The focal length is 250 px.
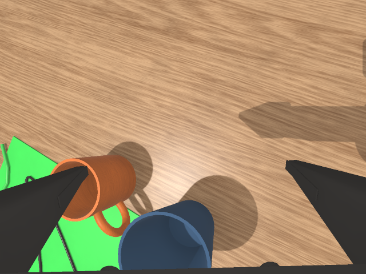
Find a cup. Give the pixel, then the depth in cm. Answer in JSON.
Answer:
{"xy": [168, 238], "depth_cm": 30.9}

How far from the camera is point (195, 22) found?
12.69 inches

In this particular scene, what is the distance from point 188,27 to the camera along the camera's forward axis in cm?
32.5

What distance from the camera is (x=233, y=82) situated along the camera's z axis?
30.7cm

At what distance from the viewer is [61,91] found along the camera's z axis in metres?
0.380

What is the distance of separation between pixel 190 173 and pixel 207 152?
35 mm

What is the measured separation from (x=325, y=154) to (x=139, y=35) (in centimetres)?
28.3

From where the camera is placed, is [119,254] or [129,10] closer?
[119,254]

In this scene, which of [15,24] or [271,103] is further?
[15,24]

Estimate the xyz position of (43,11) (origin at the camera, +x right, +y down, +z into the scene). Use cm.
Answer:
(-22.3, -20.2, 39.2)

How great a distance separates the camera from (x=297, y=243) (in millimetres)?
284

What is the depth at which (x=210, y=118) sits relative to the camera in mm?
315

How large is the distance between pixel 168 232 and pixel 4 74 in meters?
0.374

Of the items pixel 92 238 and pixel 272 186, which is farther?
pixel 92 238

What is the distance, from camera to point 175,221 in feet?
1.045

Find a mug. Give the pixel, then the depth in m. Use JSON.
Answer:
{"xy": [110, 190], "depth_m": 0.279}

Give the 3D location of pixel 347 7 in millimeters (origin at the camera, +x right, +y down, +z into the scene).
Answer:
(184, -145, 274)

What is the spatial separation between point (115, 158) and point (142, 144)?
41 millimetres

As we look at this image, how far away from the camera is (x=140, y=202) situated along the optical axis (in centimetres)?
34.0
